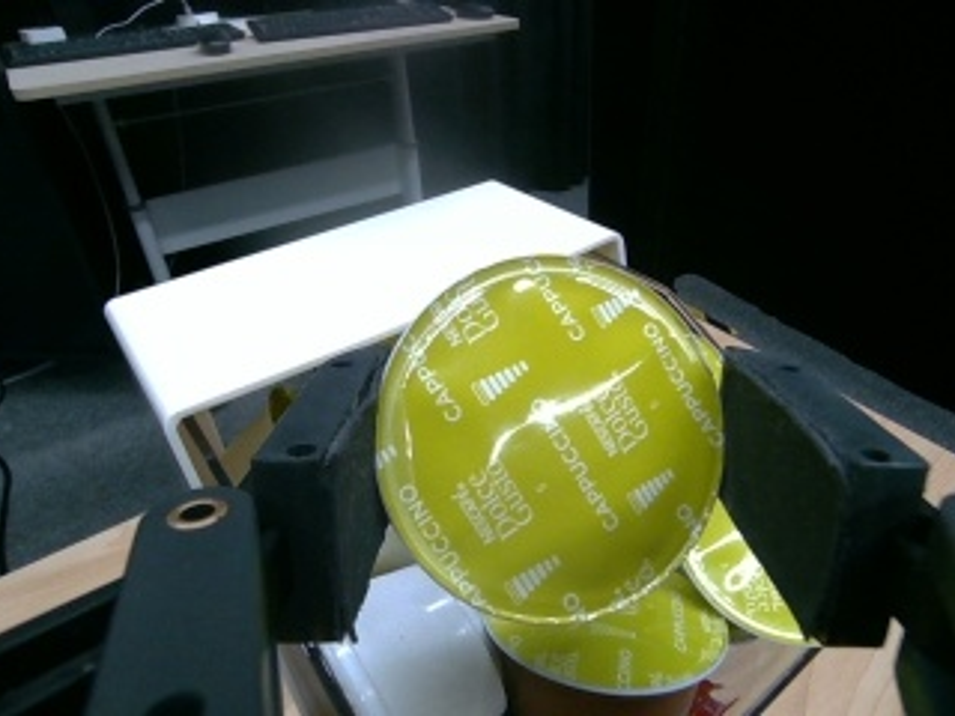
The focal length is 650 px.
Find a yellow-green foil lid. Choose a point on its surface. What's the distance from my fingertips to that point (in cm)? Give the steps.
Where the fingertips would meet: pixel (547, 401), depth: about 11.4 cm
Yellow-green foil lid: pixel (550, 401), depth: about 8.5 cm
Ahead = object depth - fingertip depth = 8.5 - 11.4 = -2.9 cm
Right of the fingertips: about -0.2 cm
Down from the fingertips: about -0.2 cm
Distance = sqrt(ahead^2 + right^2 + down^2) = sqrt((-2.9)^2 + (-0.2)^2 + (-0.2)^2) = 2.9 cm
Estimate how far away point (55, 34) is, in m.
1.32
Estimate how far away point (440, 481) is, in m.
0.09
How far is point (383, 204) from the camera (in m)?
1.99
